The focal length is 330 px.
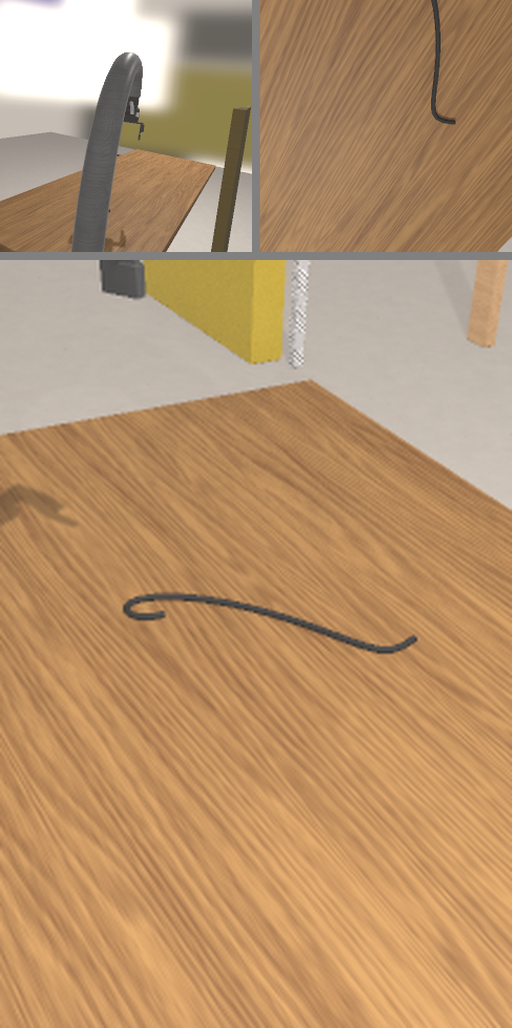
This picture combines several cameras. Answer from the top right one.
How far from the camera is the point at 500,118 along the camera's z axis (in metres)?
0.453

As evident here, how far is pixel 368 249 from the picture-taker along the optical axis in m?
0.543

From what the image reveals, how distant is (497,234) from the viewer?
56.0cm

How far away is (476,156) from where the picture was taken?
1.572 ft

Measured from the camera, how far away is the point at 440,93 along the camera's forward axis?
1.393 ft

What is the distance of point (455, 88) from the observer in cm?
42.4

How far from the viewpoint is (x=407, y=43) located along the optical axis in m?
0.388

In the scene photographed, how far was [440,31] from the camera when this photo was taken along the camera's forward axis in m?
0.387

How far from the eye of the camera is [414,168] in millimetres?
476
